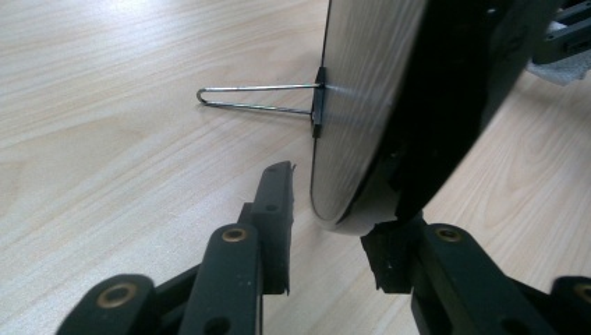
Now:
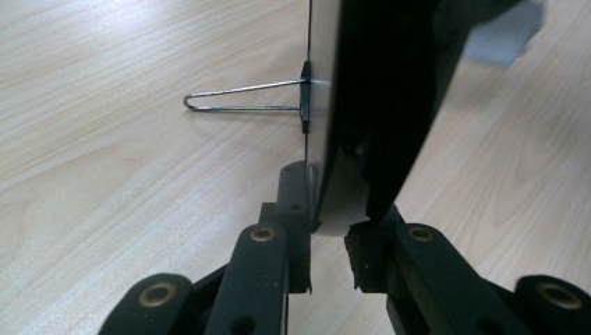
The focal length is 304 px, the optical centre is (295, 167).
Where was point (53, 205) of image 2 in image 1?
[50, 168]
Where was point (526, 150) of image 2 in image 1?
[518, 159]
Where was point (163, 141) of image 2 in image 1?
[165, 118]
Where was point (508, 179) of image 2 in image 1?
[499, 185]
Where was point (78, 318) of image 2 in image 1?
[63, 279]
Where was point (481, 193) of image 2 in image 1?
[473, 196]
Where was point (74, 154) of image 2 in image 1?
[76, 121]
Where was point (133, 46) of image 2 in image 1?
[143, 28]
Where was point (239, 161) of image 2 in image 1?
[237, 143]
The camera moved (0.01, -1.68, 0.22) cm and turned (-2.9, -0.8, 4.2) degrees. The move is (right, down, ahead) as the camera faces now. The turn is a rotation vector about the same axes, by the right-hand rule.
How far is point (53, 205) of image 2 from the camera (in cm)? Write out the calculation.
Match in image 1: (50, 168)
Lens distortion: small
Corrected for the turn = (50, 168) rotated by (2.9, 0.8, -4.2) degrees = (57, 170)
Disparity in y = 170 - 205 = -35 px
Pixels from centre = 170 - 167 = 3 px
Depth = (focal length · move down - pixels from centre · move ahead) / disparity = (304 · (-1.68) - 3 · 0.22) / (-35) = (-510.72 - 0.66) / (-35) = -511.38 / (-35) = 14.6 cm
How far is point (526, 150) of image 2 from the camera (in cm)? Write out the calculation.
Match in image 1: (518, 159)
Lens distortion: small
Corrected for the turn = (518, 159) rotated by (2.9, 0.8, -4.2) degrees = (524, 127)
Disparity in y = 127 - 150 = -23 px
Pixels from centre = 127 - 167 = -40 px
Depth = (focal length · move down - pixels from centre · move ahead) / disparity = (304 · (-1.68) - (-40) · 0.22) / (-23) = (-510.72 - (-8.8)) / (-23) = -501.92 / (-23) = 21.8 cm
